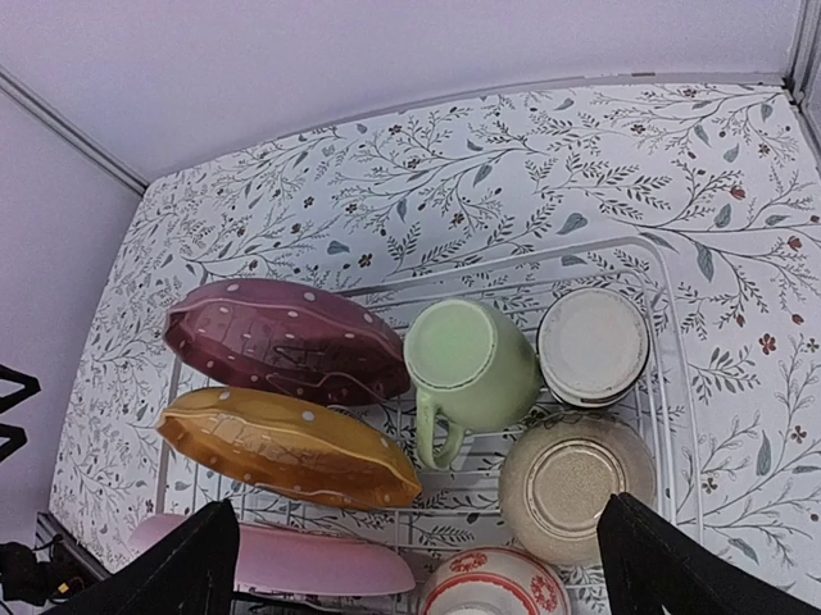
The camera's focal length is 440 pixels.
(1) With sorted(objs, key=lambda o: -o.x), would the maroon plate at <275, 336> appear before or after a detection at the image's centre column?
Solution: after
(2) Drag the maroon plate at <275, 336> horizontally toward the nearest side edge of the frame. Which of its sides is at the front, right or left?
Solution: left
